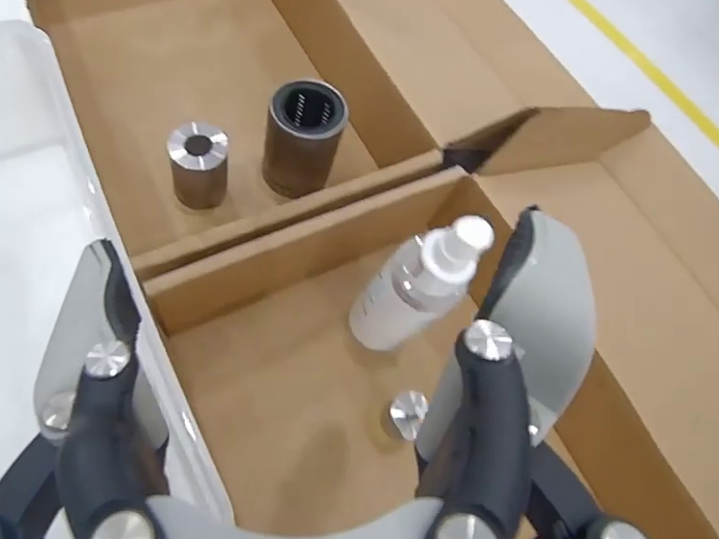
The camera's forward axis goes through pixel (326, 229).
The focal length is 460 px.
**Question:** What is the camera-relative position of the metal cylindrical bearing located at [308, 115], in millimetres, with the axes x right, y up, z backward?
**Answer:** (-5, 81, -324)

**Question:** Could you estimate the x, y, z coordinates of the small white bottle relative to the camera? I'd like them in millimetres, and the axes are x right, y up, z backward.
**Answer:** (52, -20, -211)

